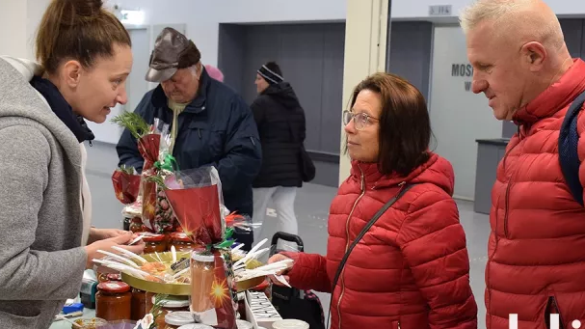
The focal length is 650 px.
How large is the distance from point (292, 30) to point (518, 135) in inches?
390

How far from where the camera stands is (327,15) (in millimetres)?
10301

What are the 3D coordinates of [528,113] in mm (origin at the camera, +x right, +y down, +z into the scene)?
(550, -119, 1505)

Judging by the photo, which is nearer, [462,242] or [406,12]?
[462,242]

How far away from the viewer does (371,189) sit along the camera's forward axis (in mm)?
2021

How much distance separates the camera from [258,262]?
183 centimetres

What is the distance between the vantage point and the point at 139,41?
11873 millimetres

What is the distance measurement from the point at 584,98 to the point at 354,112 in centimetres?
81

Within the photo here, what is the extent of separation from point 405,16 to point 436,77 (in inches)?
40.1

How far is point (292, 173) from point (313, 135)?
570 cm

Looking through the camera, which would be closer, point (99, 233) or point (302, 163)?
point (99, 233)

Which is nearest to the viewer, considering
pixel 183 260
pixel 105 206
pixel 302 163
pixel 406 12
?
pixel 183 260

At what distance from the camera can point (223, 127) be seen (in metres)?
3.46

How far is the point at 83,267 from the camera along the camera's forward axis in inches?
60.5

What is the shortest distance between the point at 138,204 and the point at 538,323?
159 cm

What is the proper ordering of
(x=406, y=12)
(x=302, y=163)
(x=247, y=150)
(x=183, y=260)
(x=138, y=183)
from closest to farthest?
1. (x=183, y=260)
2. (x=138, y=183)
3. (x=247, y=150)
4. (x=302, y=163)
5. (x=406, y=12)

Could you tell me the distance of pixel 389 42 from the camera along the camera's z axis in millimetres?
3932

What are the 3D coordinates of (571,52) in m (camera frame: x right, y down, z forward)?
(3.58, -1.43, 8.27)

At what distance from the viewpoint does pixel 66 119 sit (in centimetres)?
156

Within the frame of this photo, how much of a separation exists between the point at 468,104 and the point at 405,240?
784 centimetres

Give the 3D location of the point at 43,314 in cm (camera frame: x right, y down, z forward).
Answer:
(-61, 37, 161)

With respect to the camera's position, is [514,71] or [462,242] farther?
[462,242]

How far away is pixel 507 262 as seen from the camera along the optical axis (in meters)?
1.51
